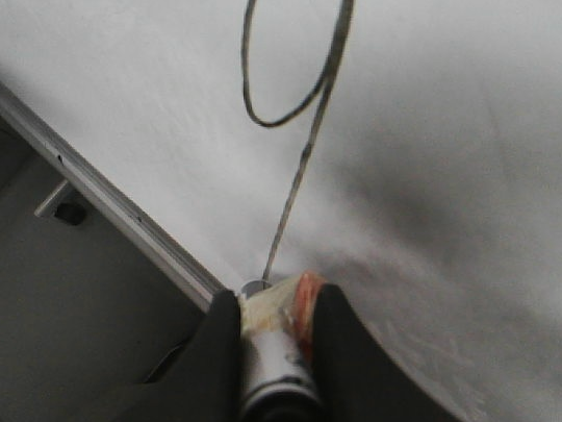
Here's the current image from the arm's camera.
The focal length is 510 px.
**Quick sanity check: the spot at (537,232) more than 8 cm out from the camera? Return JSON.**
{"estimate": true}

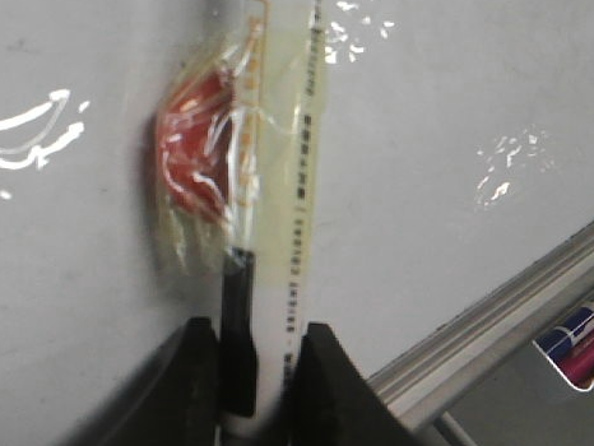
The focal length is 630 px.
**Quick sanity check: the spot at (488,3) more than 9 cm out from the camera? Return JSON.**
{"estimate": true}

